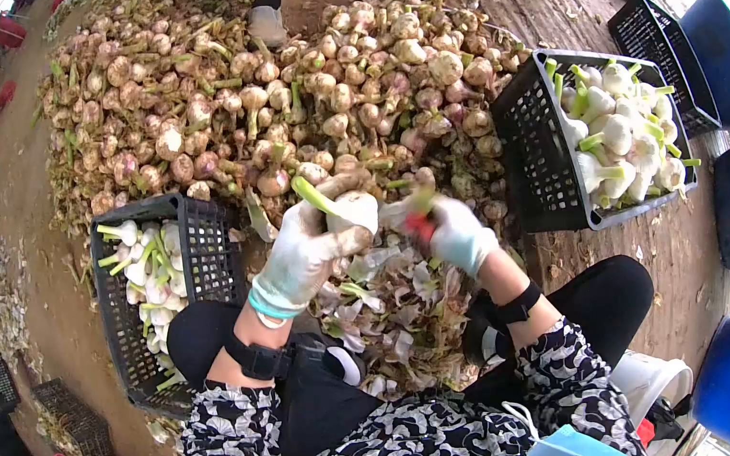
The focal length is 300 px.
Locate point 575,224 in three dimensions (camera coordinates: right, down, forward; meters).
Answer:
(0.331, -0.006, 0.376)

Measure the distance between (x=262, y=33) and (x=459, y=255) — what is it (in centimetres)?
65.0

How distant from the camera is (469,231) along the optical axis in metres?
0.32

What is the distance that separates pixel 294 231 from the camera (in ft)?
0.85

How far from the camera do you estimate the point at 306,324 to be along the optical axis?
587 millimetres

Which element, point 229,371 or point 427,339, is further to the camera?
point 427,339

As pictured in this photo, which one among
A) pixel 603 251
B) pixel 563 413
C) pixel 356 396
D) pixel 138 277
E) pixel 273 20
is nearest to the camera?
pixel 563 413

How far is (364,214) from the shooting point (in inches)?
10.37

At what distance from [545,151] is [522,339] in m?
0.32

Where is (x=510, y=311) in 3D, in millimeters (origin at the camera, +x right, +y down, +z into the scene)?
(169, 96, 303)

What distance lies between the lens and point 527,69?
38.4 cm

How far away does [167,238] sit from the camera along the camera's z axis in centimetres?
52.0

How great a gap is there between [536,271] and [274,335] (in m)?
0.56

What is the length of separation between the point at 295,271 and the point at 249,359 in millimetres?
105

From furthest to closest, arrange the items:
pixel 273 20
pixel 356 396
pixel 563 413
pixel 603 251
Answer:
pixel 273 20 > pixel 603 251 > pixel 356 396 > pixel 563 413

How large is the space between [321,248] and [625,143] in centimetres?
44.8

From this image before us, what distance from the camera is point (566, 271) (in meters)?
0.55

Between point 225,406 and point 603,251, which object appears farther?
point 603,251

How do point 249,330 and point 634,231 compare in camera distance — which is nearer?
point 249,330

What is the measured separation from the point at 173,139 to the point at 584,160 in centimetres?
72.7

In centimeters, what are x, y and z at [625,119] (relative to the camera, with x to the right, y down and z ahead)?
(38.5, -15.8, 28.1)

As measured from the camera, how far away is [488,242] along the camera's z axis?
32.2 centimetres

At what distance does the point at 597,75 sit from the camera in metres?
0.35
